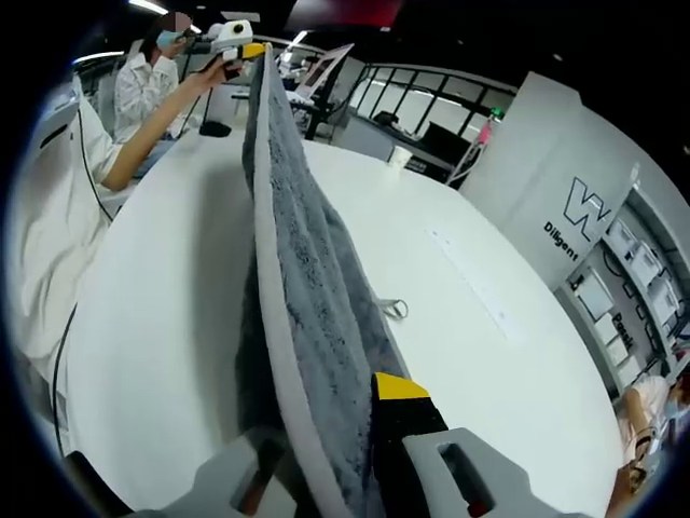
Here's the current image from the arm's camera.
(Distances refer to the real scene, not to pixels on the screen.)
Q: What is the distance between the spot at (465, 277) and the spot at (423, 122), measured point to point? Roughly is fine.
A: 4.62 m
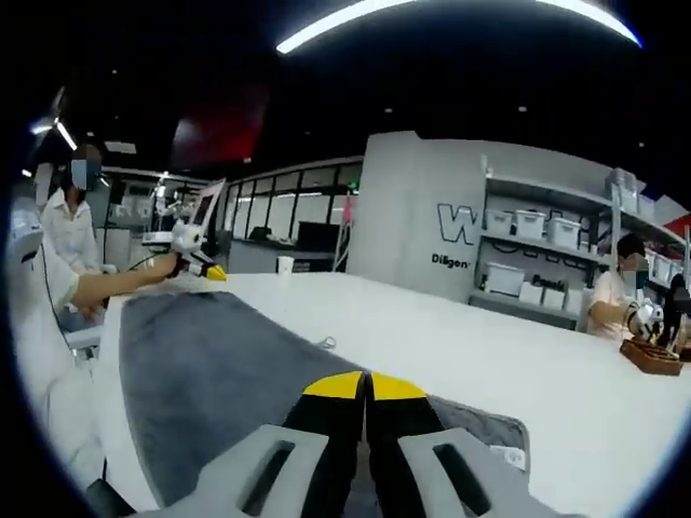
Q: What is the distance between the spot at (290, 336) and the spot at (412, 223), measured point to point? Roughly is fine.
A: 2.69 m
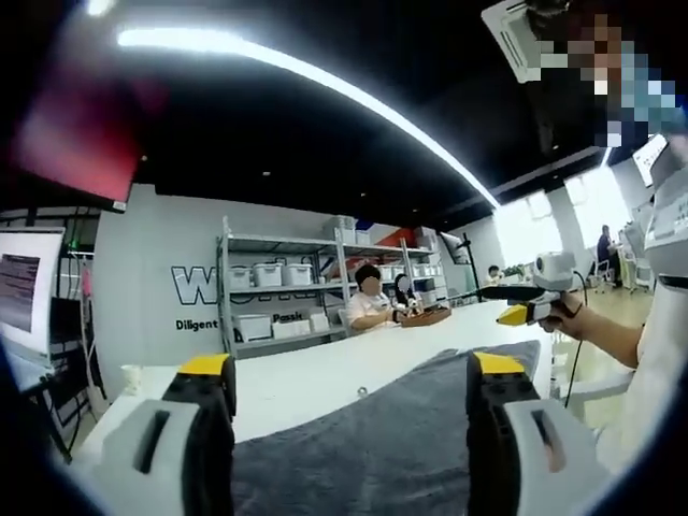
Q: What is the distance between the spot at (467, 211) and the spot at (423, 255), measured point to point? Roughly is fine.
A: 2.02 m
